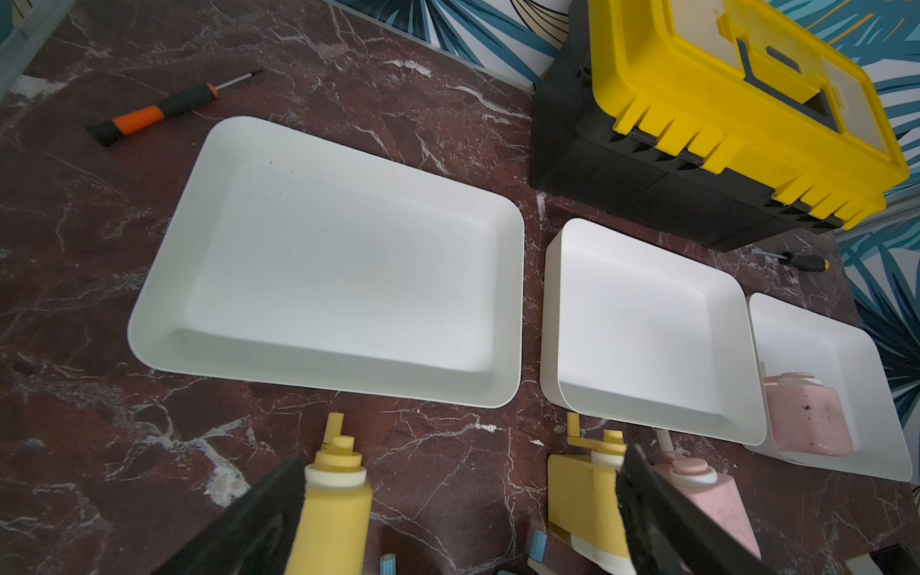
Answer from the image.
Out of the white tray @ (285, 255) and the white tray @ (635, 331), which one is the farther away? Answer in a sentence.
That's the white tray @ (635, 331).
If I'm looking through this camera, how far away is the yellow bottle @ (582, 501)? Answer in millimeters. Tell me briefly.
Depth: 248 mm.
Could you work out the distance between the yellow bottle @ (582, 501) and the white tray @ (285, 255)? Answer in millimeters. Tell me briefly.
Roughly 303 mm in a straight line.
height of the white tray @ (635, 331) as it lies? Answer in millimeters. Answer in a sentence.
I'd say 37 mm.
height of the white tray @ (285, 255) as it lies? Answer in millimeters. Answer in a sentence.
It's 35 mm tall.
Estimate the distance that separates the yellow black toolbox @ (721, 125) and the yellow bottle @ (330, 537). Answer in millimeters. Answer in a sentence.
The distance is about 389 mm.
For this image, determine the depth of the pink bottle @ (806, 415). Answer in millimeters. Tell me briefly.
333 mm, roughly.
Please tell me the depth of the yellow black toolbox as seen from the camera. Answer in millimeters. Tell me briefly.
Looks like 267 mm.
